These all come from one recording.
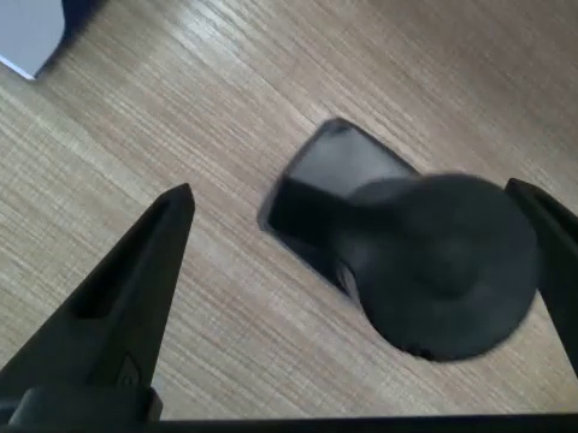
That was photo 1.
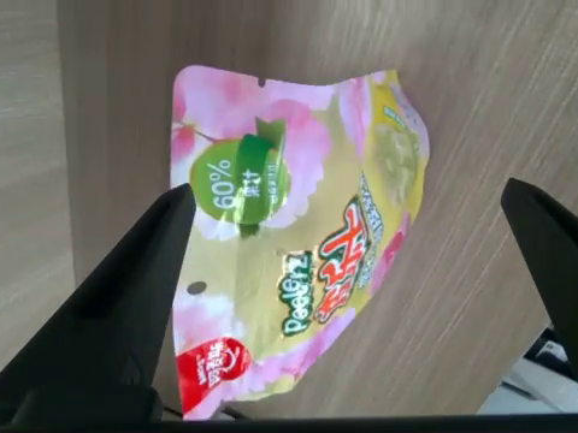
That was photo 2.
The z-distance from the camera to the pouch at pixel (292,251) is 6.1 inches.
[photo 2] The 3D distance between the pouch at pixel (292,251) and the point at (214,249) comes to 1.2 inches.
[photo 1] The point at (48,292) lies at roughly 7.5 inches from the camera.
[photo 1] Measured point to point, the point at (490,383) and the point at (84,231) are 8.6 inches apart.
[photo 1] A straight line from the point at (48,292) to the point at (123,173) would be 2.6 inches long.
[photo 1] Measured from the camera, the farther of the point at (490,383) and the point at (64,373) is the point at (490,383).
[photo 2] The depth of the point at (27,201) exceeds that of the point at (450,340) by 2.6 inches.
